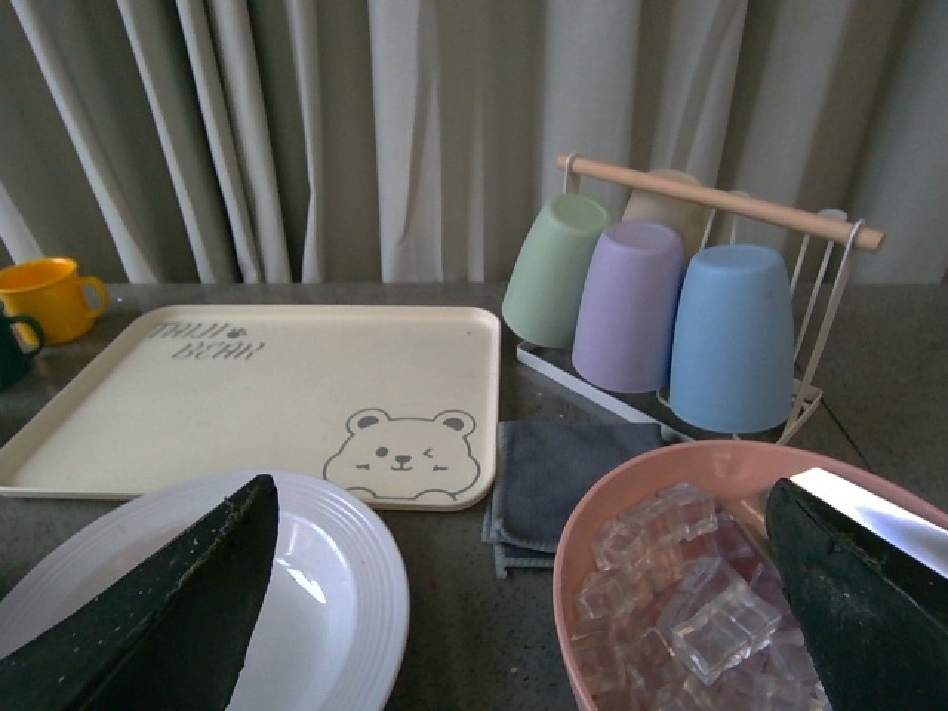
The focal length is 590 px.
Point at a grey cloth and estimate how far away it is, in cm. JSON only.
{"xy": [551, 462], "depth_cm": 41.5}
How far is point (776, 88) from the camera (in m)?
0.550
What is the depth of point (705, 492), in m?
0.305
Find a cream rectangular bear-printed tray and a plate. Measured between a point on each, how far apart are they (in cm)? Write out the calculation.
Cream rectangular bear-printed tray: pixel (366, 399), depth ~ 50.4 cm
Plate: pixel (328, 643), depth ~ 31.3 cm
Difference across the image ~ 11.9 cm
Depth difference = 50.4 - 31.3 = 19.1 cm
Total distance = sqrt(difference across the image**2 + depth difference**2) = sqrt(11.9**2 + 19.1**2) = 22.5 cm
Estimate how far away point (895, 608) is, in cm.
7.3
